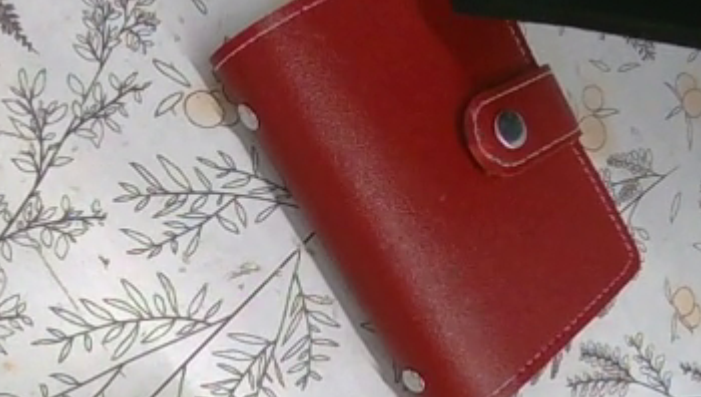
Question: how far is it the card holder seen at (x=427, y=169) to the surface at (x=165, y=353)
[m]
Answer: 0.074m

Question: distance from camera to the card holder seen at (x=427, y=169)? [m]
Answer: 0.207m

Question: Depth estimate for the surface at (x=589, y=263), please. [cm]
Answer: 22.4cm

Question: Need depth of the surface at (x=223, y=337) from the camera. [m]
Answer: 0.195m

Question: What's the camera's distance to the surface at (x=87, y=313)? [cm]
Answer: 18.2cm

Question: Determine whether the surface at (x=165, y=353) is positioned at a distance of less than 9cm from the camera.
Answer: nope

